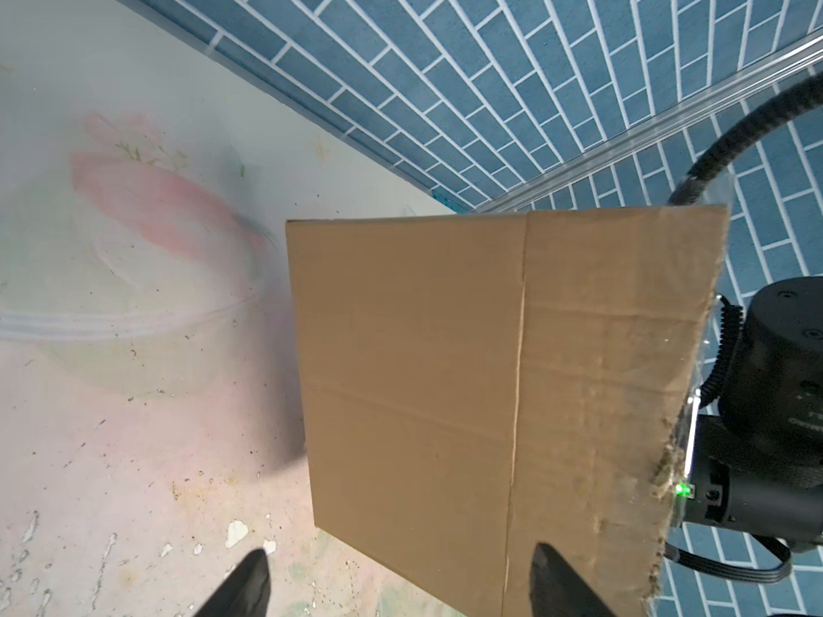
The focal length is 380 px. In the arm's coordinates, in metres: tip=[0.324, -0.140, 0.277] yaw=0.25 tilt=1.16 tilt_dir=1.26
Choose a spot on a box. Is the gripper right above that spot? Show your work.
Box: pixel (498, 339)
Where the gripper would land: (69, 545)
Gap right in the picture ≈ 0.078 m
Gap up in the picture ≈ 0.083 m
Picture right, in the arm's axes = (cos(yaw), sin(yaw)) = (cos(0.25), sin(0.25)) = (0.969, 0.247)
Picture up, in the arm's axes = (-sin(yaw), cos(yaw)) = (-0.247, 0.969)
Move = gap right × picture right + gap up × picture up = 0.078 × (0.969, 0.247) + 0.083 × (-0.247, 0.969) = (0.055, 0.100) m
Goal = tip + move = (0.324, -0.140) + (0.055, 0.100) = (0.379, -0.040) m
Distance to move = √(0.055² + 0.100²) = 0.114 m
Lined up (within 0.02 m)? 0.114 ≥ 0.02, so no
